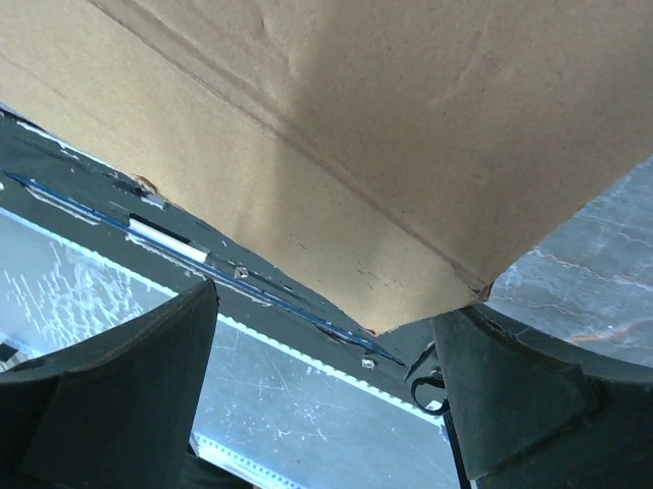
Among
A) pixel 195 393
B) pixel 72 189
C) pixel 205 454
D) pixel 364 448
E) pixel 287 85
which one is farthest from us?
pixel 205 454

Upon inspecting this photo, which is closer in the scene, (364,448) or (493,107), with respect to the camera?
(493,107)

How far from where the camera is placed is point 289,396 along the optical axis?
41.4cm

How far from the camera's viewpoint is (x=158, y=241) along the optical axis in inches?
12.68

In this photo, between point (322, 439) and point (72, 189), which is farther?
point (322, 439)

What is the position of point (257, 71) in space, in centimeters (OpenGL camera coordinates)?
(-1.6, 4.1, -9.4)

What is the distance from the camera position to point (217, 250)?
304 mm

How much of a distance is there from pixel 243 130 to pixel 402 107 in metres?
0.043

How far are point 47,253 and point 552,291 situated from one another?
17.60 inches

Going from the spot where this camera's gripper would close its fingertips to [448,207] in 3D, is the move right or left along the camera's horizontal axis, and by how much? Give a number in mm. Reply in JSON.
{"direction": "right", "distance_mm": 32}

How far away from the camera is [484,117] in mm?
84

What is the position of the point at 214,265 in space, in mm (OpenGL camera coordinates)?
(-89, -16, -317)

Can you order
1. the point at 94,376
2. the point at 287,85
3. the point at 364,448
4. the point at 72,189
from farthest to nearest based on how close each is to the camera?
the point at 364,448, the point at 72,189, the point at 287,85, the point at 94,376

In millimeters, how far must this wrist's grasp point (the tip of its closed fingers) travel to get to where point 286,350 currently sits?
225

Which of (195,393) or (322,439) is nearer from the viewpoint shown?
(195,393)

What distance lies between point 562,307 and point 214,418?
45.8 centimetres

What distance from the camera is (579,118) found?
3.09 inches

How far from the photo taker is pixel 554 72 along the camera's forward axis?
0.075 metres

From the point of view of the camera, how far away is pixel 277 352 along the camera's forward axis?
365mm

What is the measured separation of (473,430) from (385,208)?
6.3cm

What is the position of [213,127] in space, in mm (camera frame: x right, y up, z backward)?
(-31, 32, -108)

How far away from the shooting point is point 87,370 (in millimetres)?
70

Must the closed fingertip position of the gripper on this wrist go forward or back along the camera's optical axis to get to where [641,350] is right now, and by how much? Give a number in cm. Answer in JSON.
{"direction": "forward", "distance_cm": 8.1}

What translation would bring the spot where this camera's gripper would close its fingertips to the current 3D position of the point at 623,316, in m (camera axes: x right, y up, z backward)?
(0.167, -0.022, -0.070)

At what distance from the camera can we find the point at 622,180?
0.175 metres

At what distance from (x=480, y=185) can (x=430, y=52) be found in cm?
3.2

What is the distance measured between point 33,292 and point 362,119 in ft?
1.742
